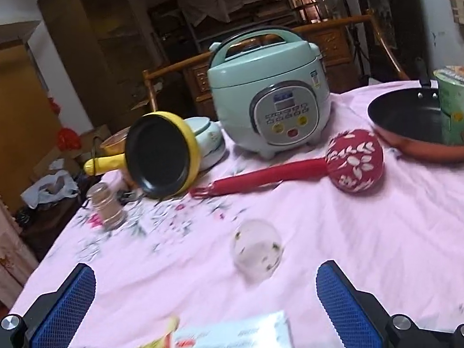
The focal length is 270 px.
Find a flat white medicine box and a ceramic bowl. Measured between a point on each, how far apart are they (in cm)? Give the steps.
Flat white medicine box: at (232, 345), depth: about 19.2 cm
Ceramic bowl: at (210, 139), depth: about 50.3 cm
Difference in the image plane: about 21.7 cm
Depth difference = 50.3 - 19.2 = 31.1 cm
Distance = sqrt(difference in the image plane^2 + depth difference^2) = sqrt(21.7^2 + 31.1^2) = 37.9 cm
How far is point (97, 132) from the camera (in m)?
2.126
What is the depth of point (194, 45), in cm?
462.9
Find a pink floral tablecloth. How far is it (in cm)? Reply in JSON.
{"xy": [405, 241], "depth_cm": 22.4}
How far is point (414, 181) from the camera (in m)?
0.267
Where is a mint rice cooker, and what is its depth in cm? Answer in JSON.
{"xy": [268, 95], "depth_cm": 38.6}
